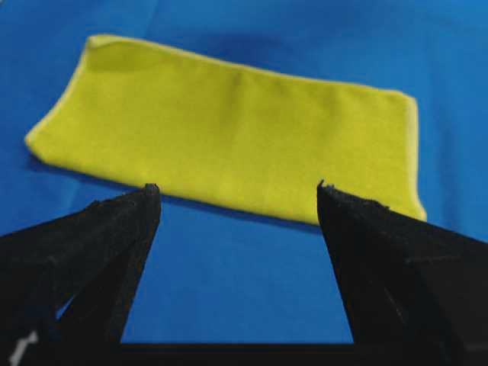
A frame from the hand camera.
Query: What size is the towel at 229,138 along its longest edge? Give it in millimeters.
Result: 281
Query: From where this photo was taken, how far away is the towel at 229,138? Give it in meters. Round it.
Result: 0.37
